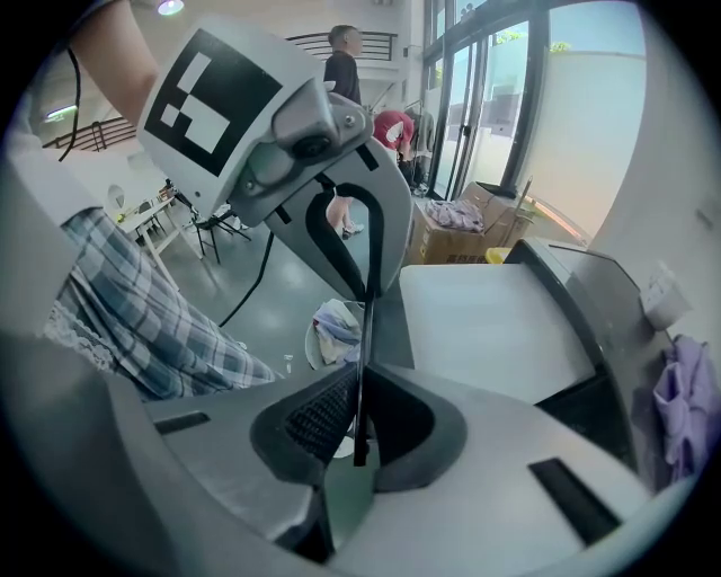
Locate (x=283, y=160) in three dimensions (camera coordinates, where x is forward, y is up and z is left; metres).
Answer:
(0.074, 0.066, 0.043)

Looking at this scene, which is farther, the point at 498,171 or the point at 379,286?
the point at 498,171

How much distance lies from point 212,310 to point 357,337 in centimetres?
128.7

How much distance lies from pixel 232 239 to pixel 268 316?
1.484 meters

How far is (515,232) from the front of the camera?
81.9 centimetres

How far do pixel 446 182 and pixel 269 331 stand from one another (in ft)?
9.448

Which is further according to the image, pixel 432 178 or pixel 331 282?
pixel 432 178

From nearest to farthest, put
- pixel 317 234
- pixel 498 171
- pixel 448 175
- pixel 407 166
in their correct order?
pixel 317 234 → pixel 498 171 → pixel 448 175 → pixel 407 166

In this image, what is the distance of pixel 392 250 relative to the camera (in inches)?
4.47

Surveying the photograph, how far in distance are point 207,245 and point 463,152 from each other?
3.452 m

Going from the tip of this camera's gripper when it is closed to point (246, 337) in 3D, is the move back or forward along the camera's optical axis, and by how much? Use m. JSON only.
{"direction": "forward", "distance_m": 0.874}

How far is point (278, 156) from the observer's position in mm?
72

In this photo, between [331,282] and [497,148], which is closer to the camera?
[331,282]

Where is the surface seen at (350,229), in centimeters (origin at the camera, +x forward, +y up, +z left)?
(186.3, 60.9, 15.4)

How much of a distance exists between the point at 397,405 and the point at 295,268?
149.4 centimetres

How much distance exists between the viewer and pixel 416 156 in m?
2.364

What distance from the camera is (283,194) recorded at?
90mm

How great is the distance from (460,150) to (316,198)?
2612 millimetres

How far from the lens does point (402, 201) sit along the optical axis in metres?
0.096

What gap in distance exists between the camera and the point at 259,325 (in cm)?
104.9

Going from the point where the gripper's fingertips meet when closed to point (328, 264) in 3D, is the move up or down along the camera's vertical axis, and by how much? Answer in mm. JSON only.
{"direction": "up", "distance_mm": 67}

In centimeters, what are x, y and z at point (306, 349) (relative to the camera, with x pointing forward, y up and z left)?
(62.9, -26.4, 22.8)

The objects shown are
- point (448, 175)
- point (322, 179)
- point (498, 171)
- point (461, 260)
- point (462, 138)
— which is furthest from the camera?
point (448, 175)

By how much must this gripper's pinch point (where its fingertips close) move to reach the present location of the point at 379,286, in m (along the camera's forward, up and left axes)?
(0.024, 0.050, -0.018)

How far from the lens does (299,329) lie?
1043mm

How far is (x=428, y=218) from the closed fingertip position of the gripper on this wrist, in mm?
1154

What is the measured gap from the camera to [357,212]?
7.181 feet
